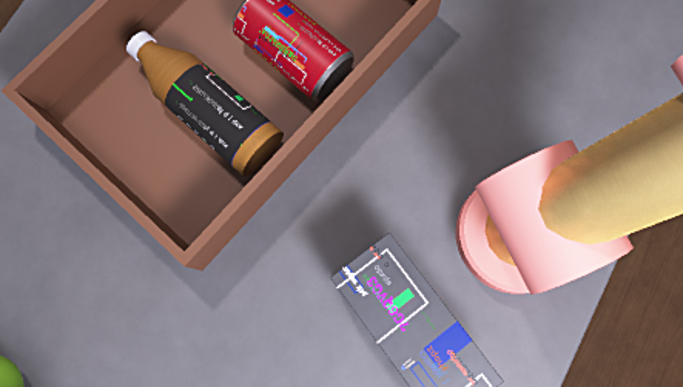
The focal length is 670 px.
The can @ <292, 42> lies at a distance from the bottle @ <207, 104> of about 10.6 centimeters.
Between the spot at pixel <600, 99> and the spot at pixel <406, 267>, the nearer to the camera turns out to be the spot at pixel <406, 267>.
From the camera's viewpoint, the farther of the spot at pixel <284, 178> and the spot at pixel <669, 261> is the spot at pixel <669, 261>.
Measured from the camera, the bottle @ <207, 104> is 66.3 centimeters away.
